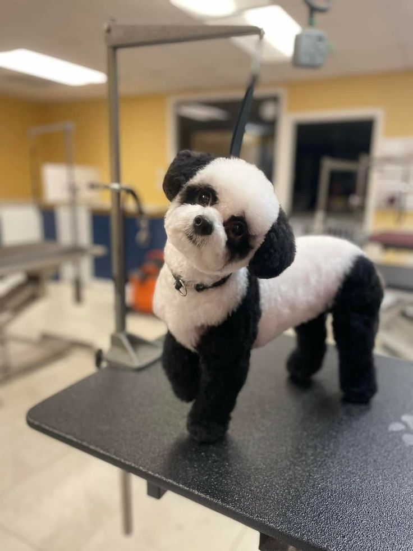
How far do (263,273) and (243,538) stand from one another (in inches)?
41.0

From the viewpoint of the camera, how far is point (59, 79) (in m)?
1.13

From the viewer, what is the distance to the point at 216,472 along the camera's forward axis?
0.67m

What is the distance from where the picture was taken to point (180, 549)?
120cm

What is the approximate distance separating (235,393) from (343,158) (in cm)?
360

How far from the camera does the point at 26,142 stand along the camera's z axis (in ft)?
13.9

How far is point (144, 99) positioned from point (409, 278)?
2.89 metres

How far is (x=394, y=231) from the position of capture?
9.23 feet

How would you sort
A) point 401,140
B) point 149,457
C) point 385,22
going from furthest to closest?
point 401,140, point 385,22, point 149,457

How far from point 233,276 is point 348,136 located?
11.6 feet

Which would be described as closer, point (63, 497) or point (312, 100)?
point (63, 497)

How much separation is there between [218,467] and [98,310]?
2.69 metres

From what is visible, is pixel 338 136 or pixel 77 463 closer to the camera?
pixel 77 463

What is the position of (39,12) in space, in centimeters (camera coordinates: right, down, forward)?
(-34, -53, 82)

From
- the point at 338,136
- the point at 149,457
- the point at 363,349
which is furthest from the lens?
the point at 338,136

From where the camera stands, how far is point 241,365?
677 mm

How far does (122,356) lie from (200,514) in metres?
0.68

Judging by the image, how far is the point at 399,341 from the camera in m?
2.32

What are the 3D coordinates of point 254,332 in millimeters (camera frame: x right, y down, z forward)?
(81, 96, 687)

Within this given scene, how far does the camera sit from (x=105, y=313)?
10.4ft

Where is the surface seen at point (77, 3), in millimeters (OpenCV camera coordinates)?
(-267, -562, 840)

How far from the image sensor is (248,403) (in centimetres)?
88
